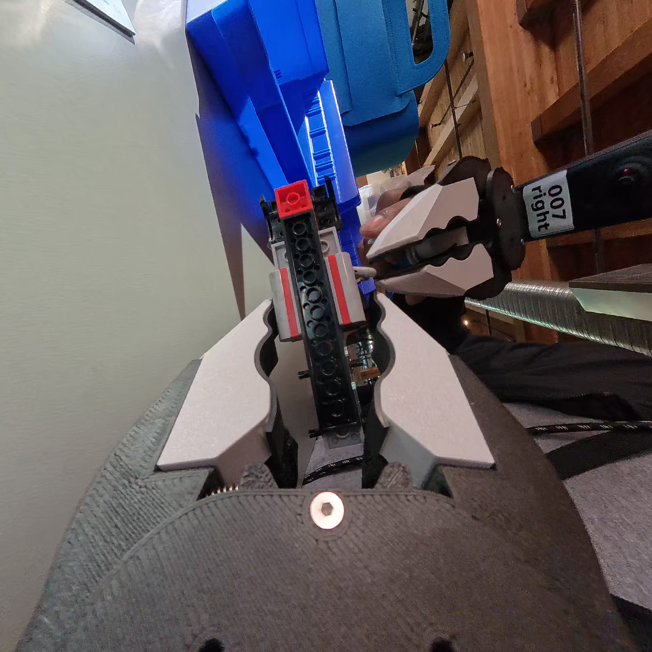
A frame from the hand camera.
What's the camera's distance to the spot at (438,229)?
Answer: Approx. 15.1 cm
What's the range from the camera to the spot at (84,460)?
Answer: Approx. 7.5 cm
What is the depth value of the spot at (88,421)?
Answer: Approx. 7.8 cm
